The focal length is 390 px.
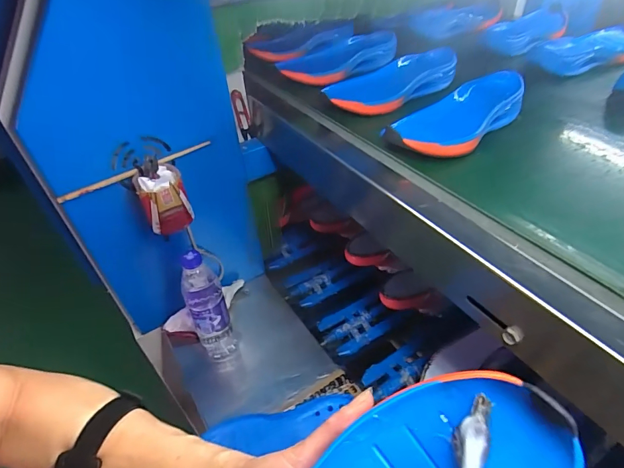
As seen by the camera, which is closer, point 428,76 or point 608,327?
point 608,327

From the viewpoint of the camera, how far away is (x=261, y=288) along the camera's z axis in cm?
84.0

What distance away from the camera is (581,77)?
2.094 feet

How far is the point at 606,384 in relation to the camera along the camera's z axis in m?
0.60

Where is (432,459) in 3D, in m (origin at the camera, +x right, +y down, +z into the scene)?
(0.068, 0.128, 0.221)

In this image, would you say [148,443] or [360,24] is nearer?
[148,443]

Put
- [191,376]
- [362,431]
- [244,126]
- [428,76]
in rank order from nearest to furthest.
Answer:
[362,431] → [428,76] → [244,126] → [191,376]

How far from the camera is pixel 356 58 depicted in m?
0.69

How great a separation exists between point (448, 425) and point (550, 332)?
20.89 inches

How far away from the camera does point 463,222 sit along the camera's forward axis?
394mm

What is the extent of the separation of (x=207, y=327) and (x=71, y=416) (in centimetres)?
35.7

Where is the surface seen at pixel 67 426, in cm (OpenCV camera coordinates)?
(-18.7, 14.8, 29.9)

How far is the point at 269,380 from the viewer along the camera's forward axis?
0.75 meters

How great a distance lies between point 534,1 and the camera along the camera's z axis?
0.86 meters

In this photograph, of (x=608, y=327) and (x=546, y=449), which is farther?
(x=608, y=327)

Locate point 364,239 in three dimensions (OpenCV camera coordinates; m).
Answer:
(0.109, 0.012, 0.820)

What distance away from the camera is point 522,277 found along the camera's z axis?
1.114 ft

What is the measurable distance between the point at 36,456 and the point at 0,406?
4.6 cm

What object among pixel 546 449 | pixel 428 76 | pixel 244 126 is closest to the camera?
pixel 546 449

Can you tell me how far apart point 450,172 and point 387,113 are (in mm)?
151

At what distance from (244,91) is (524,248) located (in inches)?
18.90

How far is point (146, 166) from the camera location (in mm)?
570

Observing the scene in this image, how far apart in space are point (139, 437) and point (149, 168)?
0.39m
